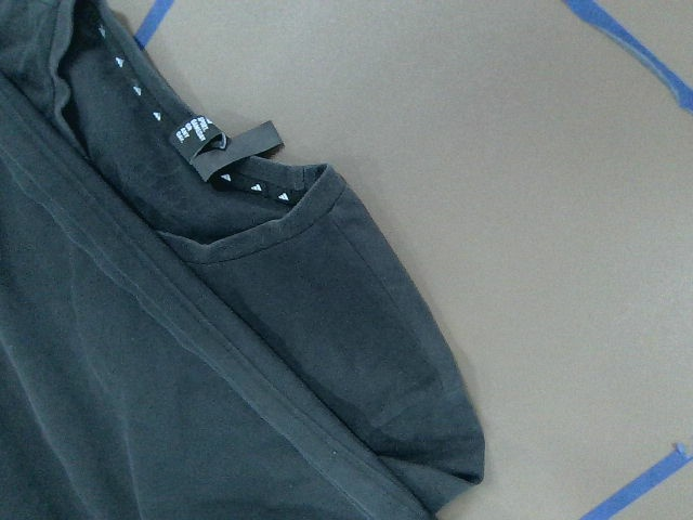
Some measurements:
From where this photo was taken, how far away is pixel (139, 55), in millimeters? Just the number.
303
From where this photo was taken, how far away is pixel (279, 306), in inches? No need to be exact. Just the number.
12
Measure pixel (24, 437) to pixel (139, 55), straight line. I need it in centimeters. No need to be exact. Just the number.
30
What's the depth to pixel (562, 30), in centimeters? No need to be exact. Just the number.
26
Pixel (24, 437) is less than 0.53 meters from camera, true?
yes
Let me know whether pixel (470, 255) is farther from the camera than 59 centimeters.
no
